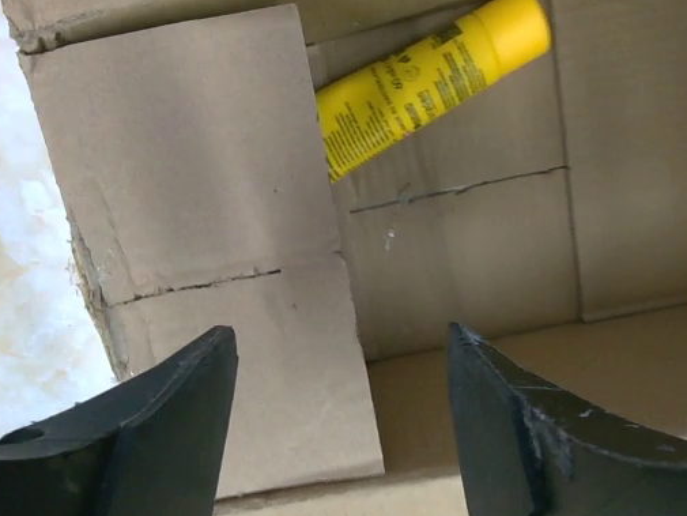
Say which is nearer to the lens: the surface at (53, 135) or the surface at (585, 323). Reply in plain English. Comparing the surface at (53, 135) with the surface at (585, 323), the nearer to the camera is the surface at (53, 135).
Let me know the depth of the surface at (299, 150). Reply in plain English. From where the picture was taken, the surface at (299, 150) is about 155 millimetres away.
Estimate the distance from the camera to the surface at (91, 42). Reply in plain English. The surface at (91, 42) has a depth from the camera of 154 millimetres.
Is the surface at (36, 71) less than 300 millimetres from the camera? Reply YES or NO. YES
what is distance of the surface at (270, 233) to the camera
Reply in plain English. In camera coordinates, the surface at (270, 233) has a depth of 160 millimetres.
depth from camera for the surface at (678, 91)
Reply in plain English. The surface at (678, 91) lies at roughly 244 millimetres from the camera.
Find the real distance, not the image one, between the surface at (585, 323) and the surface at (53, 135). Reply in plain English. The distance of the surface at (585, 323) from the surface at (53, 135) is about 247 millimetres.
